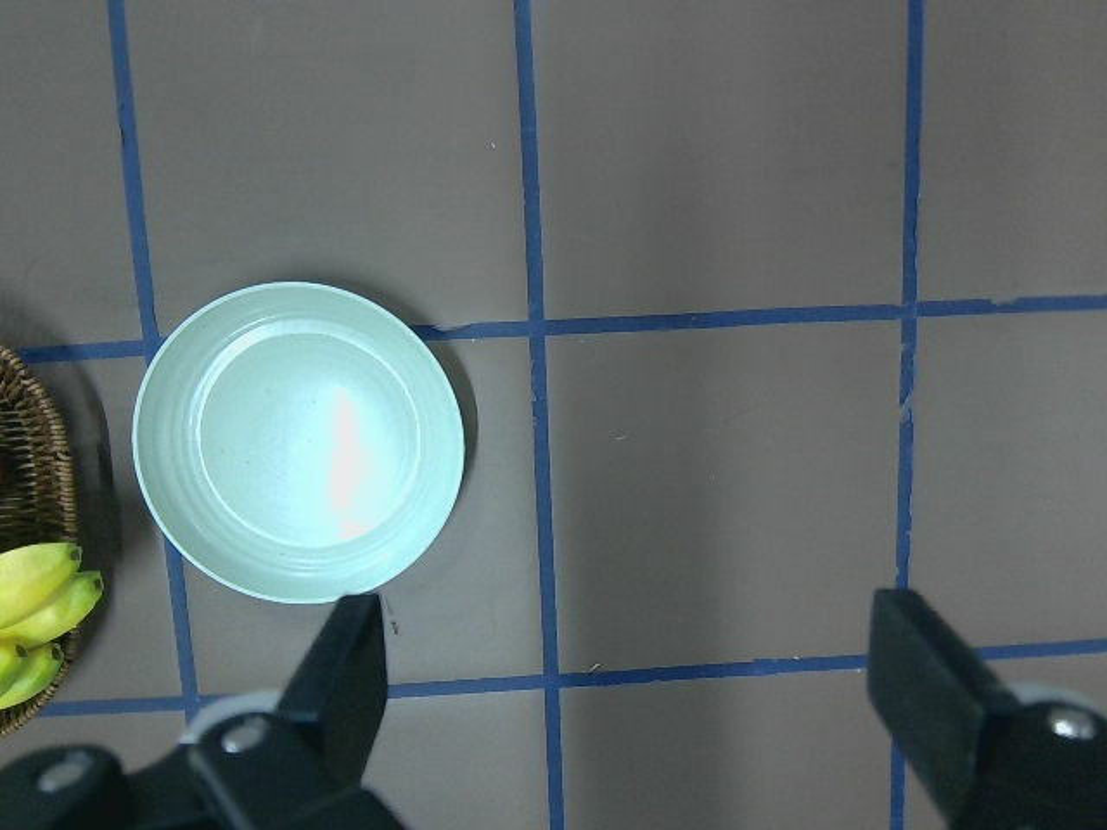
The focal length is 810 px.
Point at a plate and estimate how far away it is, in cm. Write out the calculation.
Location: (298, 440)
Opposite edges: (134, 442), (462, 442)
Size in pixels = 462 - 134 = 328 px
Physical size ~ 19.5 cm
Depth = focal length * physical size / size in pixels = 810 * 19.5 / 328 = 48.2 cm
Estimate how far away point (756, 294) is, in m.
0.51
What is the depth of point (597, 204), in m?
0.50
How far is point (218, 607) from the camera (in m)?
0.52
